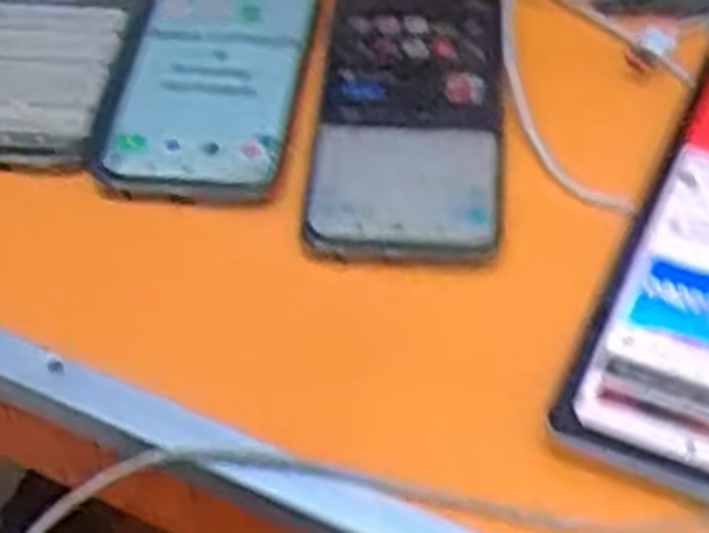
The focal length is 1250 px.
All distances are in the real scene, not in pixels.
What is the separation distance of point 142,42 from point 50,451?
201 mm

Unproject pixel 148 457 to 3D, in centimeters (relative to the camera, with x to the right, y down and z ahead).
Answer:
(-7.3, 6.7, 43.7)

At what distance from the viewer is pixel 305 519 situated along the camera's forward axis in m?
0.42

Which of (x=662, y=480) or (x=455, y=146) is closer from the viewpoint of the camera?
(x=662, y=480)

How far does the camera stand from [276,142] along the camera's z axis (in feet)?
1.77

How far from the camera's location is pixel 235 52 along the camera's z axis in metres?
0.57

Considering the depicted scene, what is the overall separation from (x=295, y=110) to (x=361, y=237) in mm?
81

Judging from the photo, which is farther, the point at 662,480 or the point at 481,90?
the point at 481,90

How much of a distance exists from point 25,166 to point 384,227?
15.7cm

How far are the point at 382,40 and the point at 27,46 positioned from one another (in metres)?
0.16

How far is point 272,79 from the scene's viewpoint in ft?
1.83

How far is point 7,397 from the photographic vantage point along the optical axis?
466 millimetres

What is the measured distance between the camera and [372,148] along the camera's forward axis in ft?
1.74

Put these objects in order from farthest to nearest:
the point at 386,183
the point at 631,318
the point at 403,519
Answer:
1. the point at 386,183
2. the point at 631,318
3. the point at 403,519

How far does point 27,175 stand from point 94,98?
4.8 centimetres

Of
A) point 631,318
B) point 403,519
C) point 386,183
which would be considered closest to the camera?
point 403,519

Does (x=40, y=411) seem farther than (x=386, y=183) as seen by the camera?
No

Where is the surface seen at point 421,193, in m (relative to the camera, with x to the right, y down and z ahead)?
(0.027, -0.029, 0.508)

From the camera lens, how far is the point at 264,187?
0.52 meters

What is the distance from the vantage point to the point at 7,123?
54.2 cm

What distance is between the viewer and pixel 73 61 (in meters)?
0.57

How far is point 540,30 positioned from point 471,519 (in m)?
0.26

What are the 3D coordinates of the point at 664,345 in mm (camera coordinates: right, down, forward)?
(111, 28, 455)
